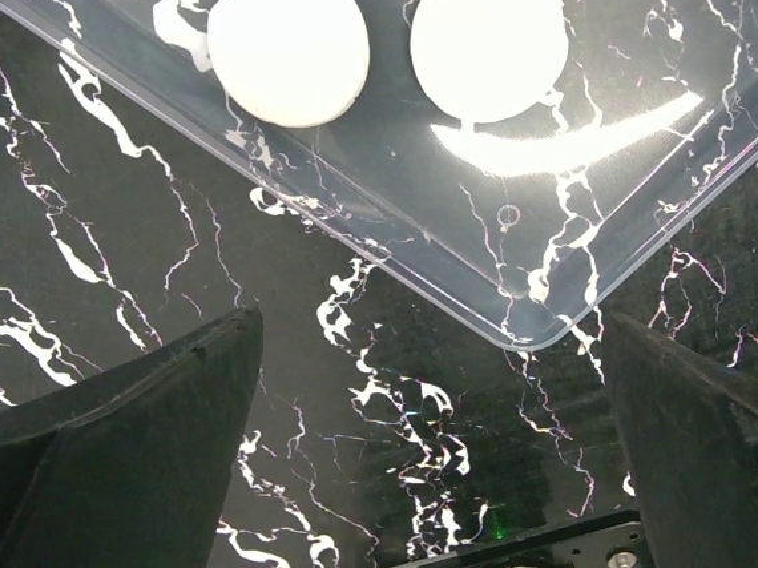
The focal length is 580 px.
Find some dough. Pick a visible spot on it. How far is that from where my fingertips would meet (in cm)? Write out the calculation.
Where the fingertips would meet: pixel (428, 322), depth ≈ 14.9 cm
Dough: pixel (289, 39), depth ≈ 21.9 cm
Forward = object depth - fingertip depth = 21.9 - 14.9 = 7.0 cm
Right of the fingertips ≈ -5.4 cm
Down from the fingertips ≈ -10.0 cm
Total distance = sqrt(forward^2 + right^2 + down^2) = sqrt(7.0^2 + (-5.4)^2 + (-10.0)^2) = 13.3 cm
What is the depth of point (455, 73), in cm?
23.1
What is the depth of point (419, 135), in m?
0.25
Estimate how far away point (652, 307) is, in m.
0.30
